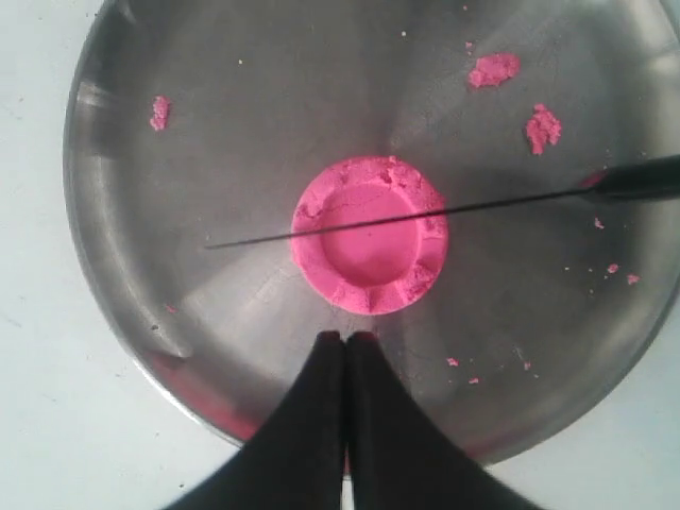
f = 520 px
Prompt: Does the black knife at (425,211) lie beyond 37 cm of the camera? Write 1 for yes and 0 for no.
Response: 0

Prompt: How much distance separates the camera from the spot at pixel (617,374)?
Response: 21.7 cm

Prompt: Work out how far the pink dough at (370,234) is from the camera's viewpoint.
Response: 20.4 cm

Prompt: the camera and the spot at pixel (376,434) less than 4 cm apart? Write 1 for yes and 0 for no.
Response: 0

